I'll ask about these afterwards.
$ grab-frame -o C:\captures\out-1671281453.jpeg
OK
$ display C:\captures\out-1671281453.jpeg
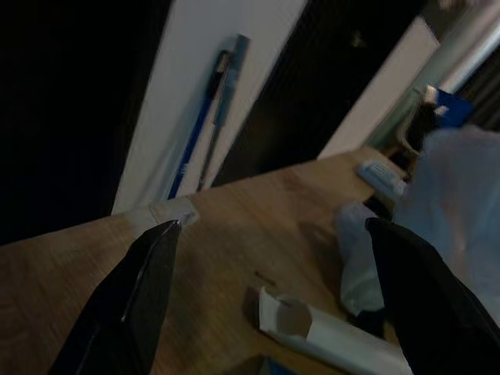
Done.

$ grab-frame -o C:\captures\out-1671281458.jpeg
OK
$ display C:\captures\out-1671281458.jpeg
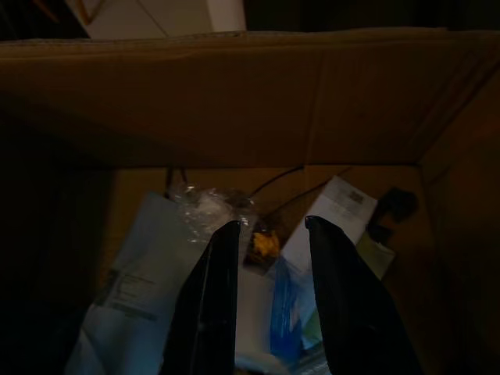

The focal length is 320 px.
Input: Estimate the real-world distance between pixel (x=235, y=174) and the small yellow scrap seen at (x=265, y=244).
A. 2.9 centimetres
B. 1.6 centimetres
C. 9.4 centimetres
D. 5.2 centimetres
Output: C
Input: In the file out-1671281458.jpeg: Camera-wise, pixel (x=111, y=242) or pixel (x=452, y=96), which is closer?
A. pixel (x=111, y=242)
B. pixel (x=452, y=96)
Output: B
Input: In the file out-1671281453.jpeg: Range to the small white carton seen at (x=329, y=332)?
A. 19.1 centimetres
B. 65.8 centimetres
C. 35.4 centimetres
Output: A
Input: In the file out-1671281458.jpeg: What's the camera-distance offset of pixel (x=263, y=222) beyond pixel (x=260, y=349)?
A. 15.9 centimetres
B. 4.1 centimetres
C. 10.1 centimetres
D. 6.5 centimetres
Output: D
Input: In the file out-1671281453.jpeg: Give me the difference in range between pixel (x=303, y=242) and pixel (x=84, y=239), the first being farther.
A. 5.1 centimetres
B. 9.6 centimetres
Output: B
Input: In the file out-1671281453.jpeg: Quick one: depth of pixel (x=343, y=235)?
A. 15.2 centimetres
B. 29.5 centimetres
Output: B
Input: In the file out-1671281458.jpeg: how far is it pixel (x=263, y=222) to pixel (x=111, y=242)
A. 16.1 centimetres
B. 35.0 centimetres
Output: A
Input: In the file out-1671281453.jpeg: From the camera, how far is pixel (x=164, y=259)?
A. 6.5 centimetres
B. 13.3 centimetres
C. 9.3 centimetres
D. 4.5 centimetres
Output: C
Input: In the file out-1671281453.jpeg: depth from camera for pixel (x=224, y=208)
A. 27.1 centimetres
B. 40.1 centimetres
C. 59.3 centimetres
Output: A
